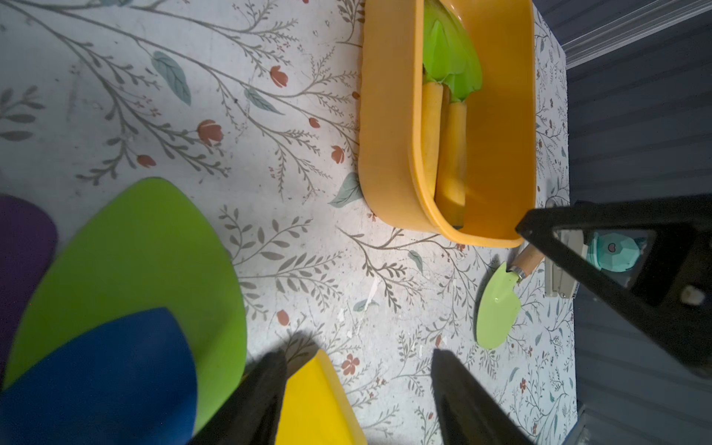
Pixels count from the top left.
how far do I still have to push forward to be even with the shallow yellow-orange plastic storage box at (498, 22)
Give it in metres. 0.238
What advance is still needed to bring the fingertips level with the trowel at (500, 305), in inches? 6.3
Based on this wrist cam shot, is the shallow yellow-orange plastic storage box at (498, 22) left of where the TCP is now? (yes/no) no
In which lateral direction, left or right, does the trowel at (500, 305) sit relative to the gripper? right
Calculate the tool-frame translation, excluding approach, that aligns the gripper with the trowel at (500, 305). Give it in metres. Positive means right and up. 0.173, -0.127
